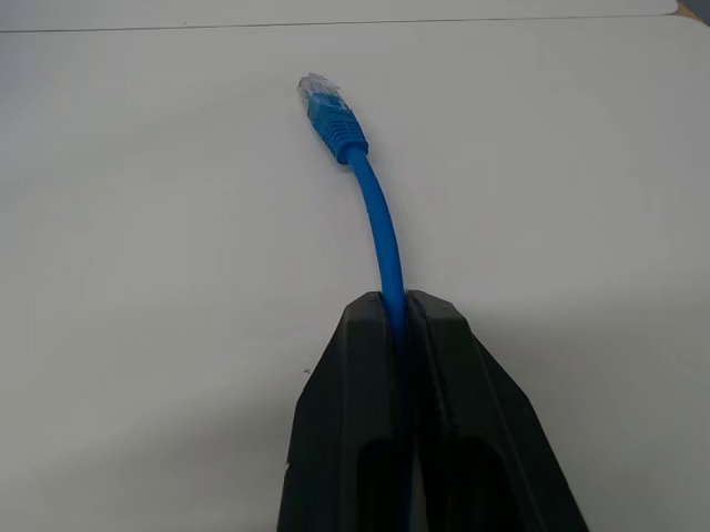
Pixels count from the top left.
Determine whether the surface at (x=365, y=299) is located at a distance greater than 5 centimetres from the camera. yes
Determine whether the surface at (x=281, y=101) is located at a distance greater than 30 centimetres from the camera. no
Determine whether the surface at (x=317, y=141) is located at a distance greater than 8 centimetres from the camera. yes
Determine whether the surface at (x=178, y=430) is located at a distance greater than 4 centimetres from the camera. yes
Determine whether the surface at (x=166, y=405) is located at a distance greater than 21 centimetres from the camera. no
Determine whether the surface at (x=317, y=264) is located at a distance greater than 20 centimetres from the camera. no
Distance of the surface at (x=365, y=299) relative to the surface at (x=363, y=337) in centimetres? 1.5 centimetres
